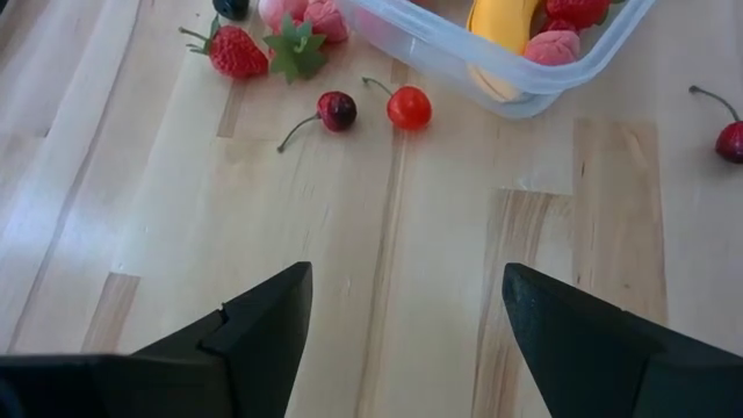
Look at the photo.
If we cropped this photo down to only its right half, would the strawberry located at (233, 52) still be in it?
no
When laying out callouts, which side of the strawberry located at (233, 52), right or left, is farther from the gripper?
left
